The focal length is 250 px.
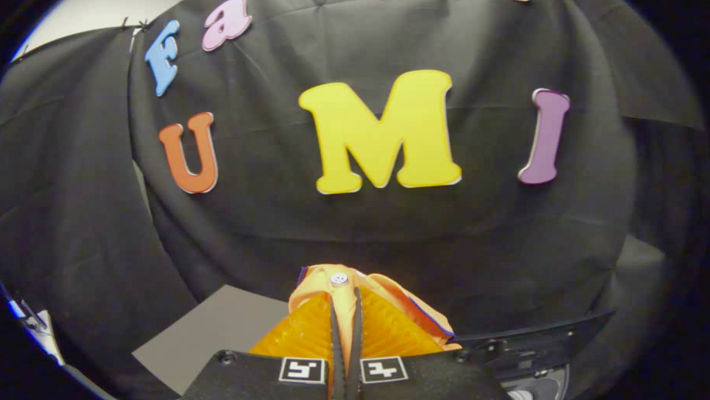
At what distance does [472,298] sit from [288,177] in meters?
0.729

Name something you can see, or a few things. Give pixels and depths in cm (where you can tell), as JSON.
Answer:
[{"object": "flat grey worktop", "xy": [211, 343], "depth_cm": 28.2}, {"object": "dark washing machine", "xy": [527, 358]}, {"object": "black cloth wall", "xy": [79, 219]}]

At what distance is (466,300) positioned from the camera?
0.707 metres

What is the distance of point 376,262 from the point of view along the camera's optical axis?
27.58 inches

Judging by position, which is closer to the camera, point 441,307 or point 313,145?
point 313,145

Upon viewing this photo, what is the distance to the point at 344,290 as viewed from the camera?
5.23 inches

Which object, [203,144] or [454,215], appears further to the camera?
[203,144]

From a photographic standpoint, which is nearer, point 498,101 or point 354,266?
point 498,101

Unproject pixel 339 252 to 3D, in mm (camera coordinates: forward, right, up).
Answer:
(710, -43, -174)

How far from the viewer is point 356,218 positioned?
0.657 metres

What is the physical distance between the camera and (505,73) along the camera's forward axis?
42.9 centimetres

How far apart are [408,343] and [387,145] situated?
20.48 inches

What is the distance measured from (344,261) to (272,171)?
0.365 m

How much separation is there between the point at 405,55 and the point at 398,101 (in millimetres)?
137

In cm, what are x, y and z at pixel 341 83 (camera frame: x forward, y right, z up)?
(52.6, -3.1, 31.6)

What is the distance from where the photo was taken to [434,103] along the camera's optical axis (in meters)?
0.494

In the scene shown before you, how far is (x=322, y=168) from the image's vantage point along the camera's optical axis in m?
0.622

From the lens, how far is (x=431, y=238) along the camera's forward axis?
63.7 centimetres
